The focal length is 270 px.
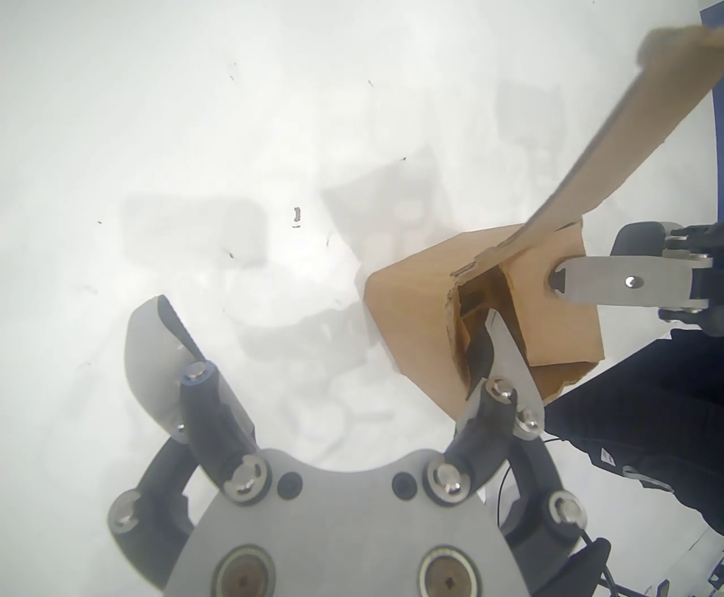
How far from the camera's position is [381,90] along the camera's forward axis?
0.524ft

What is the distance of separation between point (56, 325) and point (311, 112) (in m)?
0.181

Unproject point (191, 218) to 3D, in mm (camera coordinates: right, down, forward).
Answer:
(-87, -43, 144)

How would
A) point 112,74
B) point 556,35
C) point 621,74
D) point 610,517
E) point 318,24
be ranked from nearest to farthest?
point 112,74
point 318,24
point 556,35
point 621,74
point 610,517

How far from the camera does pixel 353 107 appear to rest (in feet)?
0.515

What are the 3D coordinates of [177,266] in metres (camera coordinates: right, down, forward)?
(-0.095, -0.017, 0.145)

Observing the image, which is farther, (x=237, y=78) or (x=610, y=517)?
(x=610, y=517)

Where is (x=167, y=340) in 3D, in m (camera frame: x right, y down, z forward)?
(-0.053, 0.012, 0.076)

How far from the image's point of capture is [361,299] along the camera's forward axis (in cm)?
17.7

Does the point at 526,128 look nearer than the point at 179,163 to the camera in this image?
No

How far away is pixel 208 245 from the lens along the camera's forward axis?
0.486 ft

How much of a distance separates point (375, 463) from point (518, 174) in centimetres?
24.0

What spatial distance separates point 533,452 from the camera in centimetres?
7.5

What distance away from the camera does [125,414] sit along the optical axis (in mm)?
148

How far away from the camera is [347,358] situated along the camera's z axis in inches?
7.11

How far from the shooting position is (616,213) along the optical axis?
23.2cm

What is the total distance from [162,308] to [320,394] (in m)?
0.119

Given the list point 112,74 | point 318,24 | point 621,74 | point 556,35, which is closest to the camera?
point 112,74

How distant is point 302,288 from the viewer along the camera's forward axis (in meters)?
0.166

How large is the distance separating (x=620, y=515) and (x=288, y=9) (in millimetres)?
2920

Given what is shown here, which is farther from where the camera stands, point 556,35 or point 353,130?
point 556,35

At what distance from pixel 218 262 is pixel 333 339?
0.272 ft

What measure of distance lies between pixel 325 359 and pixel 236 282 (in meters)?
0.073
